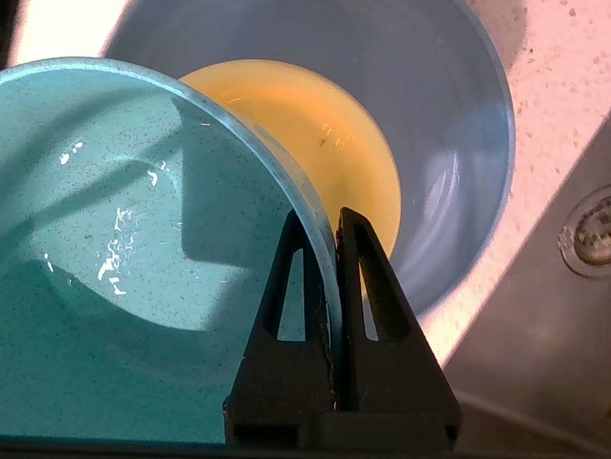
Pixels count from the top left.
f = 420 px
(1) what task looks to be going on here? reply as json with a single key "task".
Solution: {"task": "moving or stacking bowls beside a sink"}
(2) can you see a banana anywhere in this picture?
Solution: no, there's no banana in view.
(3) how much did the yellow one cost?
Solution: can't tell from a photo
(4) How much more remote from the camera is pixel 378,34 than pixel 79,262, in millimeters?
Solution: 38mm
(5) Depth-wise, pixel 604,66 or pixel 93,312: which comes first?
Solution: Pixel 93,312
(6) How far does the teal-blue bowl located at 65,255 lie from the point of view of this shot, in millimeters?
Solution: 150mm
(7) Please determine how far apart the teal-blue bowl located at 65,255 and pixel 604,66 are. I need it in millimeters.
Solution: 256mm
